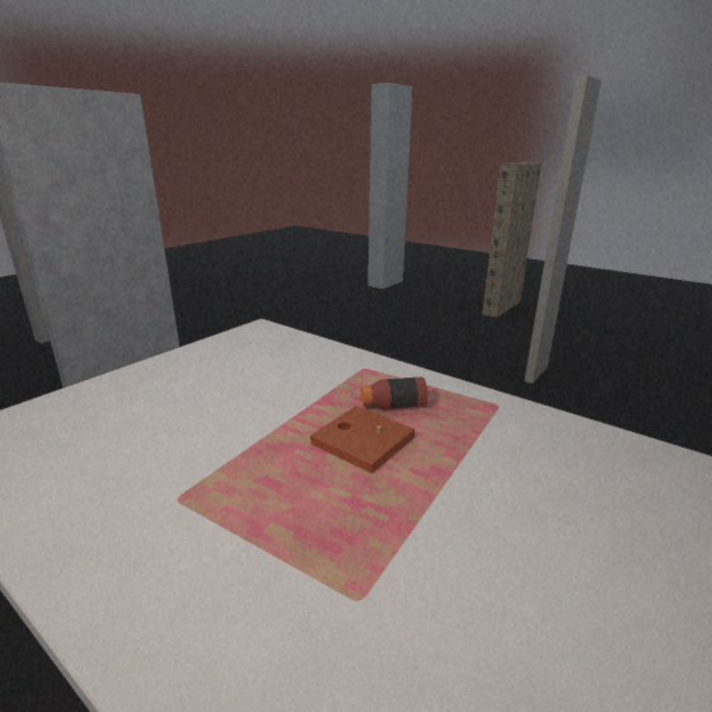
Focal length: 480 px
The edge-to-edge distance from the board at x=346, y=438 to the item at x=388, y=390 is 10 millimeters.
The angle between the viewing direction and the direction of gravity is 66 deg.
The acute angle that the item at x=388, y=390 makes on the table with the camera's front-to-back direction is 80 deg.
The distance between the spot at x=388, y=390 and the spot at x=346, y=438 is 114 millimeters.
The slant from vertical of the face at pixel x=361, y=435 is 90 deg.
